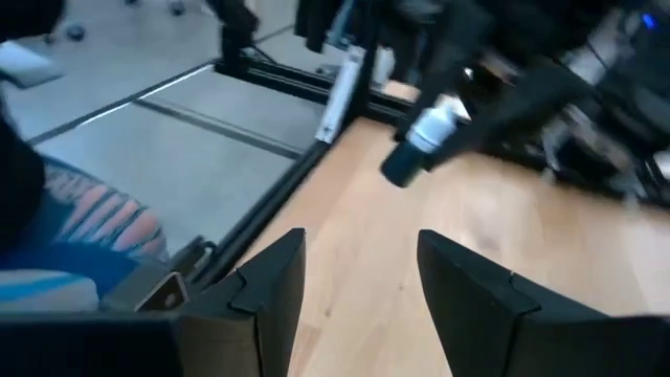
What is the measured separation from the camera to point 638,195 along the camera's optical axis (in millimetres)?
457

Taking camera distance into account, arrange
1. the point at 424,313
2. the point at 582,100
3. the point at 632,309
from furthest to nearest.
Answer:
the point at 632,309
the point at 424,313
the point at 582,100

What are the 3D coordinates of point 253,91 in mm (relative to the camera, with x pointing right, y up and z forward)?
(-598, 710, 2538)

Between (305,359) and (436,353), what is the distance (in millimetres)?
106

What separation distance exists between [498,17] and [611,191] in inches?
16.87

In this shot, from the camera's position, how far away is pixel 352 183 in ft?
1.417

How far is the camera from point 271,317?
2.65 inches

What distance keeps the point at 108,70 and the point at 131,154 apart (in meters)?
1.337

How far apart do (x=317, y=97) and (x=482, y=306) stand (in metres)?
0.554

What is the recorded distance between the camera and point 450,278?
0.083 meters

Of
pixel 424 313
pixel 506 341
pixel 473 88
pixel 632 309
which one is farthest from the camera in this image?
pixel 632 309

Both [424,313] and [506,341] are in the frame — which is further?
[424,313]

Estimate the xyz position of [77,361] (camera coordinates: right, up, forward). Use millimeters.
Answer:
(-26, -18, 34)

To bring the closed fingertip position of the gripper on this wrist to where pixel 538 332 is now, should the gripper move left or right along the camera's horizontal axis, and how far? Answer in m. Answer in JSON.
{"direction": "right", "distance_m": 0.022}

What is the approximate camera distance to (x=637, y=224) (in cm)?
44.0

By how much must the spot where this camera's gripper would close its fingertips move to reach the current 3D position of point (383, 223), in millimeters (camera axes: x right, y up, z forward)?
(45, -23, 273)

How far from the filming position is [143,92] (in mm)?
2365

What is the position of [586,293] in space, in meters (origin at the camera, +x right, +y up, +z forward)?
(0.256, -0.109, 0.340)

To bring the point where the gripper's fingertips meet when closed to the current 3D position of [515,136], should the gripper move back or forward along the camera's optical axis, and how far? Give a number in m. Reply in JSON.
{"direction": "forward", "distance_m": 0.083}

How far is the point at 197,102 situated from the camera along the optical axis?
2305mm

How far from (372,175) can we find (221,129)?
1.736 meters

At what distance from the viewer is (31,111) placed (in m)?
2.039

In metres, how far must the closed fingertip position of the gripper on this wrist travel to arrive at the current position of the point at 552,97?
0.130

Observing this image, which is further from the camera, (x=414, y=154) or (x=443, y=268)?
(x=414, y=154)

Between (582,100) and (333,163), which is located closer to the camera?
(582,100)

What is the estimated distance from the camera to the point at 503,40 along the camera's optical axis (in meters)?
0.191

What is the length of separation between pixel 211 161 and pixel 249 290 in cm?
178.9
